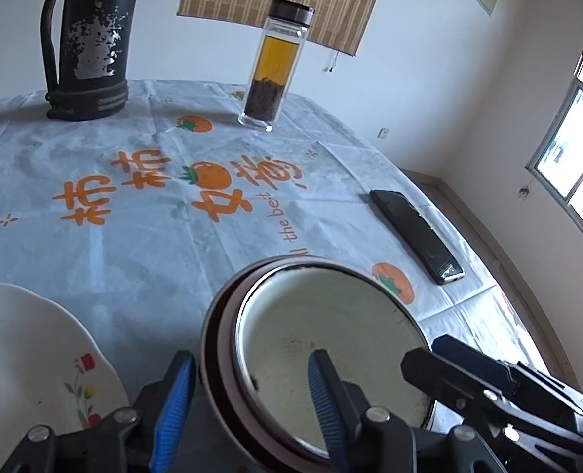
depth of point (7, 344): 0.10 metres.
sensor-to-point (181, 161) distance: 0.32 metres.
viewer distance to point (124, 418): 0.06 metres.
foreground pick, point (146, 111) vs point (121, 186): Point (121, 186).
